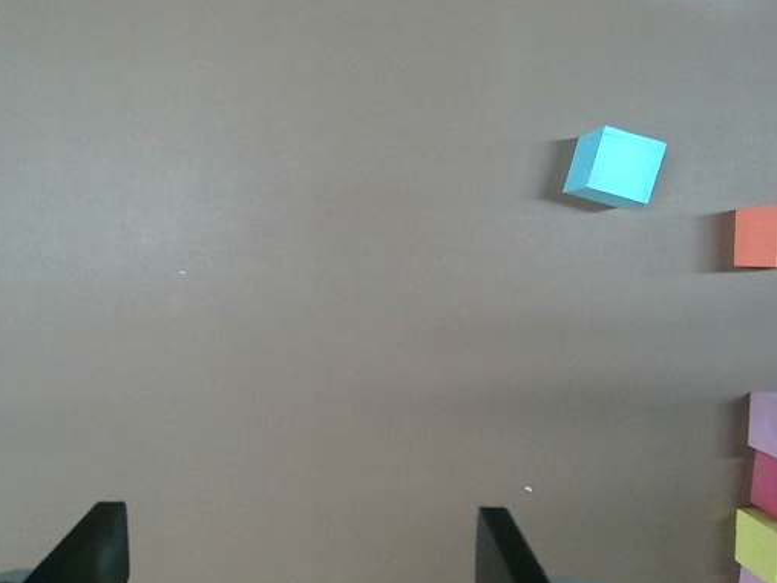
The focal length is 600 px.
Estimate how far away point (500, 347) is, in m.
0.629
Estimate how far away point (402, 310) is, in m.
0.625
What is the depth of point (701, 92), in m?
0.606
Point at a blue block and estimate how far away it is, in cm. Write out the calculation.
Location: (616, 163)
Endpoints: (573, 155), (654, 179)
Size in the image = √((654 - 573)² + (179 - 155)²) = 84 px
Physical size ≈ 8.0 cm
Depth = focal length × physical size / size in the image = 600 × 8.0 / 84 = 57.1 cm
